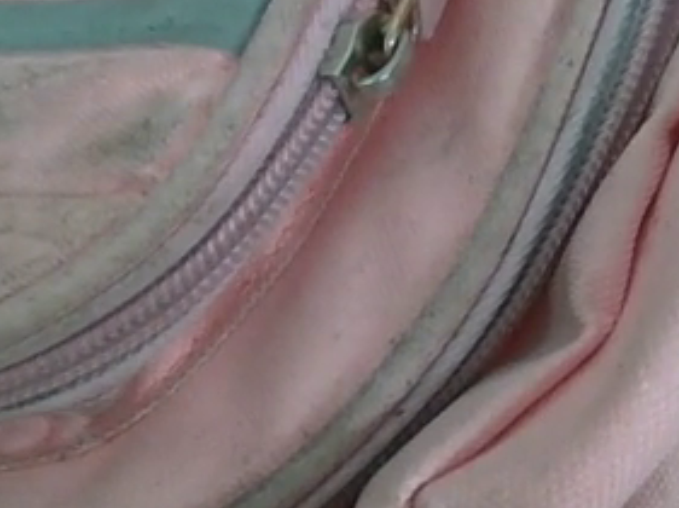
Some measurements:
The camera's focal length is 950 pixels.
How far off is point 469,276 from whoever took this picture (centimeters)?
I'd estimate 9.9cm.

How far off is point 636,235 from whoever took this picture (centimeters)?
I'd estimate 9.5cm.

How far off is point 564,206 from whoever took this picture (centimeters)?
I'd estimate 10.0cm.

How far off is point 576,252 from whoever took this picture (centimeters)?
I'd estimate 9.7cm.

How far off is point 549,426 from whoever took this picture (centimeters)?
I'd estimate 8.6cm.

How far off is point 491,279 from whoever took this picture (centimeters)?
I'd estimate 9.9cm.

